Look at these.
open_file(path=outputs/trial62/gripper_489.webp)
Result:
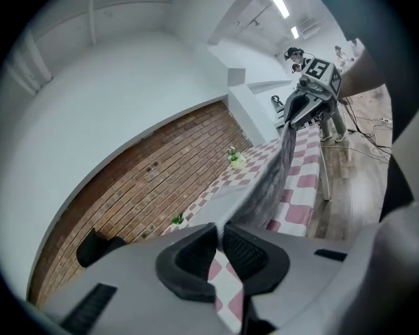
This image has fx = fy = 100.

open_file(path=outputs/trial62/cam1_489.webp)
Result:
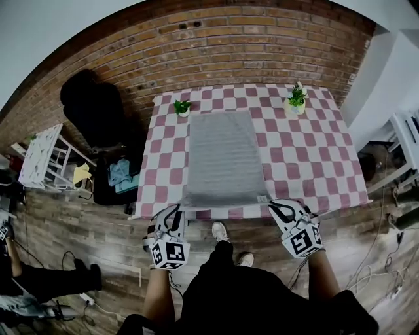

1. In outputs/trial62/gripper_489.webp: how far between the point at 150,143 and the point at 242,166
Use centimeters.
78.4 cm
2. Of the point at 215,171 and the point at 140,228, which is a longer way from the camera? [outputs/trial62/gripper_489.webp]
The point at 215,171
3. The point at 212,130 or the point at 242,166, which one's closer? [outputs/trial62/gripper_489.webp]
The point at 242,166
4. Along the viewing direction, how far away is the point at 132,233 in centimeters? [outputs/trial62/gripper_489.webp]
64.4 cm
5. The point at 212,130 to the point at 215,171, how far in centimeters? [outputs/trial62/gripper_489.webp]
43.5 cm
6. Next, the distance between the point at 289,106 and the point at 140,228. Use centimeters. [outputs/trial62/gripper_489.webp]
108.3 cm
